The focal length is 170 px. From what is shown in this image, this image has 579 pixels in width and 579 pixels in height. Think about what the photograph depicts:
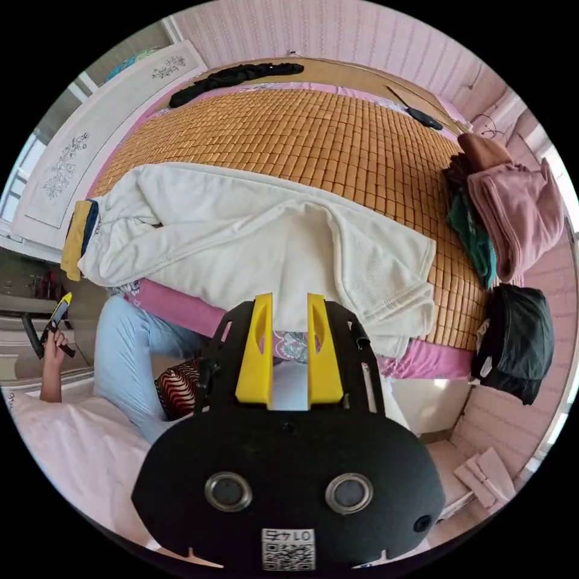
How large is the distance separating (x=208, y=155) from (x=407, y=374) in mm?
786

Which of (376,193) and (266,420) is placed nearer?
(266,420)

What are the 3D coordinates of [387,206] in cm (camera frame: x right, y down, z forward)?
(22.2, -20.8, 32.3)

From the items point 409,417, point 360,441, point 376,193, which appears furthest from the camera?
point 409,417

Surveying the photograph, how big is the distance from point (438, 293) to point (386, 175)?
0.320 metres

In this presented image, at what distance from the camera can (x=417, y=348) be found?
0.293m

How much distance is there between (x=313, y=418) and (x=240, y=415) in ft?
0.081

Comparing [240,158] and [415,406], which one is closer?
[240,158]

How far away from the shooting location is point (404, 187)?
0.327 metres

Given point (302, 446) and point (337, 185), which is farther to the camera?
point (337, 185)

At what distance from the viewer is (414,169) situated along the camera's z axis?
0.331 m

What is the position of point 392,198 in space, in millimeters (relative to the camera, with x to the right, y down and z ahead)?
(242, -235, 325)

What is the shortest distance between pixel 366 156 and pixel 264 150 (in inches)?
10.93

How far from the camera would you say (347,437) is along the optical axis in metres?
0.041

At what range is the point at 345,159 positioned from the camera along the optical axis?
13.39 inches

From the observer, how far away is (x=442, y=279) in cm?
30.2

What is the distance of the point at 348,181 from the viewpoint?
1.092 feet

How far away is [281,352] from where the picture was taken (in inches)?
12.40

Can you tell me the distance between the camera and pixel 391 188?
0.329 metres

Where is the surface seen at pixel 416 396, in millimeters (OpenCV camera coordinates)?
(853, 679, 845)

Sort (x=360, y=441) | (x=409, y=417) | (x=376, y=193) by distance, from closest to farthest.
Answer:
(x=360, y=441) < (x=376, y=193) < (x=409, y=417)

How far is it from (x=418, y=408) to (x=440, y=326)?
1057mm

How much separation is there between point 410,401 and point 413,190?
1215mm
